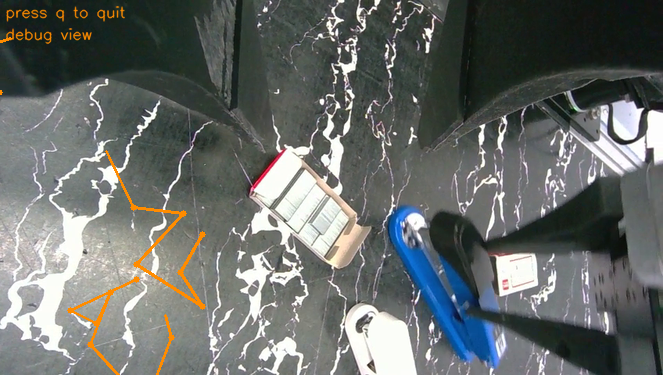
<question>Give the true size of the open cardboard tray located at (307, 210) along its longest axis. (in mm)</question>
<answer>83</answer>
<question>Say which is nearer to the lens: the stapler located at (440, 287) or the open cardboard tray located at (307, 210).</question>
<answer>open cardboard tray</answer>
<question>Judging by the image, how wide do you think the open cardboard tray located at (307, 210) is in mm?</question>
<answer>40</answer>
